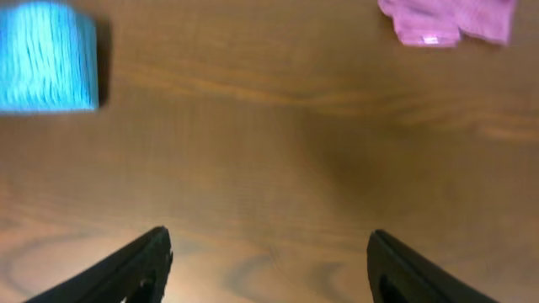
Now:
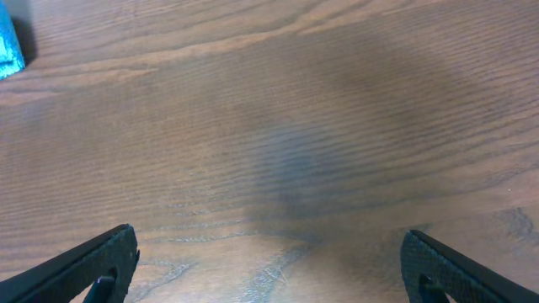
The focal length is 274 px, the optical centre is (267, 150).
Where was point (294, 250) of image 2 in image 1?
[264, 257]
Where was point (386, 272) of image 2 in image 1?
[312, 284]
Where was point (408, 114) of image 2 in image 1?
[357, 194]
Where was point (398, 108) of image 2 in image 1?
[353, 188]
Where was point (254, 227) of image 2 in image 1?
[244, 236]
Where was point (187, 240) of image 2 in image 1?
[198, 231]
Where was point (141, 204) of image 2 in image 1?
[171, 197]
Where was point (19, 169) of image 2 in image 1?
[78, 138]
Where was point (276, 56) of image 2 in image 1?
[290, 121]
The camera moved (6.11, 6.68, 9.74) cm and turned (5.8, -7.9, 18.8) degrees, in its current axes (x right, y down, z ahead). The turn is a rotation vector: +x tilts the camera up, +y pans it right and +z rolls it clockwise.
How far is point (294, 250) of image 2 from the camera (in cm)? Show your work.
Match in image 1: (264, 257)
Lens distortion: small
With the camera's turn undone = (264, 257) rotated by (-5.8, 7.9, -18.8) degrees = (344, 281)
Parallax in x = 344 - 294 = 50 px
Pixels from centre = 344 - 267 = 77 px
Depth = (focal length · move right - pixels from centre · move ahead) / parallax = (274 · 6.11 - 77 · 9.74) / 50 = (1674.14 - 749.98) / 50 = 924.16 / 50 = 18.5 cm
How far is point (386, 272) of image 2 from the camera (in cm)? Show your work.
Match in image 1: (312, 284)
Lens distortion: small
With the camera's turn undone = (312, 284) rotated by (-5.8, 7.9, -18.8) degrees = (406, 296)
Parallax in y = 296 - 272 = 24 px
Pixels from centre = 296 - 150 = 146 px
Depth = (focal length · move down - pixels from centre · move ahead) / parallax = (274 · 6.68 - 146 · 9.74) / 24 = (1830.32 - 1422.04) / 24 = 408.28 / 24 = 17.0 cm
